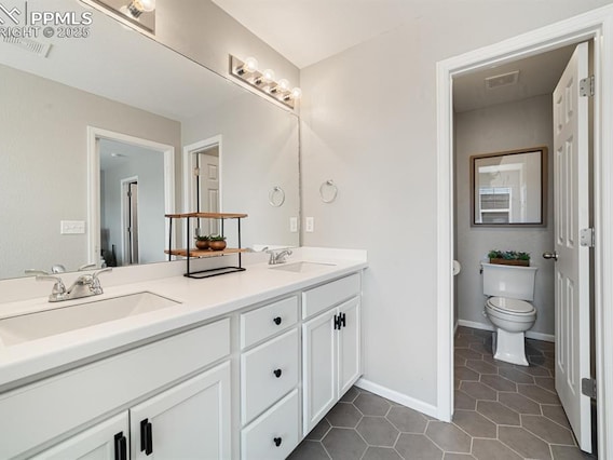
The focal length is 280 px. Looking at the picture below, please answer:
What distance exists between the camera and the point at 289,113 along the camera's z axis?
7.23 ft

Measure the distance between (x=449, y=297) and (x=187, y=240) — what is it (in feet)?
5.01

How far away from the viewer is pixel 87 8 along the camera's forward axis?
113 centimetres

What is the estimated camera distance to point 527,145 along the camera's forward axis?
9.07ft

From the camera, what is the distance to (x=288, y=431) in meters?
1.27

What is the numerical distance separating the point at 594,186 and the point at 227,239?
76.4 inches

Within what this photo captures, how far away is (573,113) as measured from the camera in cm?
150

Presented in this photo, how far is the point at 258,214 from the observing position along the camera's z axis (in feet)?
6.44

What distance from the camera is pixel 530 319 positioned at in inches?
88.1

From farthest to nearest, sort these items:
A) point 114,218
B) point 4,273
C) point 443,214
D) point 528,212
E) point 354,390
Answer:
1. point 528,212
2. point 354,390
3. point 443,214
4. point 114,218
5. point 4,273

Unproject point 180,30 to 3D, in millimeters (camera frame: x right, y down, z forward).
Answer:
(-660, -1043, 1448)

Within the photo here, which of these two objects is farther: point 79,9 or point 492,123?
point 492,123

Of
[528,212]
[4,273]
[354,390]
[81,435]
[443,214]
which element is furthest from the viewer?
[528,212]

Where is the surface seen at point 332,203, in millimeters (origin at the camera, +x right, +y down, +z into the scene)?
(197, -199, 2101)

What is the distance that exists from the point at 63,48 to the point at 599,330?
8.40 feet

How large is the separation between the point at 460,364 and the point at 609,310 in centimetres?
131

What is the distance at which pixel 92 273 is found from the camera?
1.12 meters

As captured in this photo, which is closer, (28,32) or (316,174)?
(28,32)

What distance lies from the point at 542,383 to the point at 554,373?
277mm

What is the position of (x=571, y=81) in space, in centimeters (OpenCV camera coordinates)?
(144, -81, 154)

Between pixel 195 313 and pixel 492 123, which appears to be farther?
pixel 492 123

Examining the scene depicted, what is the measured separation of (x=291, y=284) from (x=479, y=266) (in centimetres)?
258

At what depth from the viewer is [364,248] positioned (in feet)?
6.42
